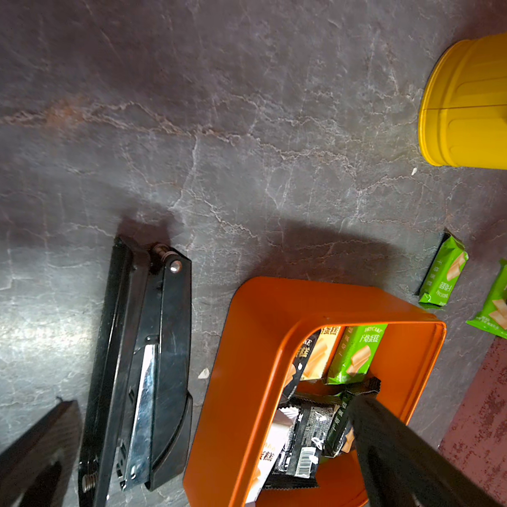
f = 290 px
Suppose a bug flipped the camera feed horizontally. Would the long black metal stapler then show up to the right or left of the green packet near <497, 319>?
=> Right
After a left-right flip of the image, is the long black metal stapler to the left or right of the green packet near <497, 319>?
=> Right
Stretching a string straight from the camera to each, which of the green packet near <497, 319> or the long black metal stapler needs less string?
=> The long black metal stapler
